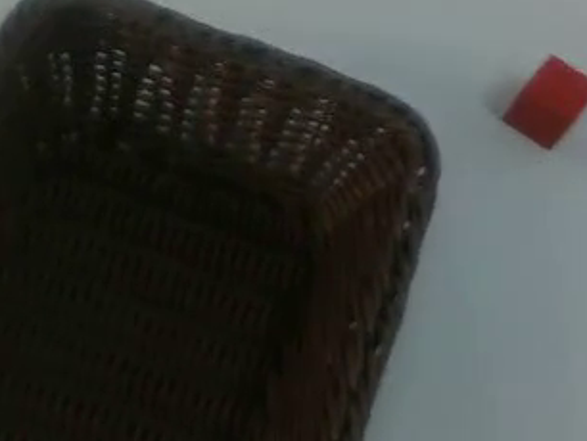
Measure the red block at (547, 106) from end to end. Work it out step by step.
Physical size ≈ 3.8 cm
Edges: (525, 135), (576, 71)
Size in the image = √((576 - 525)² + (135 - 71)²) = 82 px
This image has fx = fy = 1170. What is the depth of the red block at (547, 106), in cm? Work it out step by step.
Distance from the camera = focal length × physical size / size in the image = 1170 × 3.8 / 82 = 54.2 cm
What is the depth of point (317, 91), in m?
0.497
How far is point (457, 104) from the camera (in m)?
0.591
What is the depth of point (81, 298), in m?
0.494
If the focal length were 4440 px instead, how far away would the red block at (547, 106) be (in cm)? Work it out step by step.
Distance from the camera = focal length × physical size / size in the image = 4440 × 3.8 / 82 = 205.8 cm
